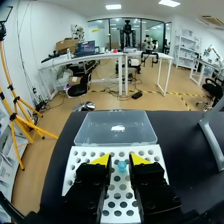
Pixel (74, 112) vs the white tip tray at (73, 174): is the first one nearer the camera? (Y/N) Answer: N
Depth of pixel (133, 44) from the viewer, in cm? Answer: 242.3 cm
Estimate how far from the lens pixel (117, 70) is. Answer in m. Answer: 2.717 m
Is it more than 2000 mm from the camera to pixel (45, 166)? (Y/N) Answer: N
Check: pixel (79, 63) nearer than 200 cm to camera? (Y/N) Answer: N
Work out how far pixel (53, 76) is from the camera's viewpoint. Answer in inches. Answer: 81.9 in
